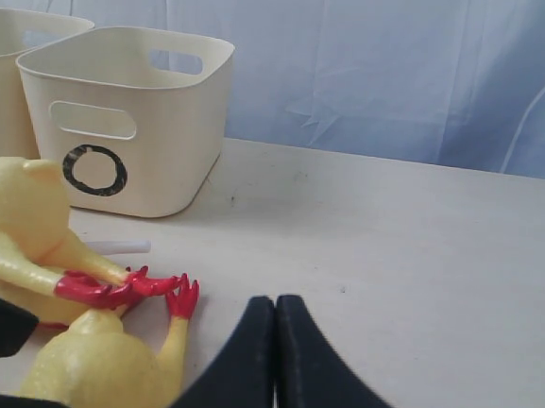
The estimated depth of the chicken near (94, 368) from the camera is 23.5 centimetres.
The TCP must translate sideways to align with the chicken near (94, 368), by 8.9 centimetres left.
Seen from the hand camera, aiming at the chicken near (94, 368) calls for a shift down.
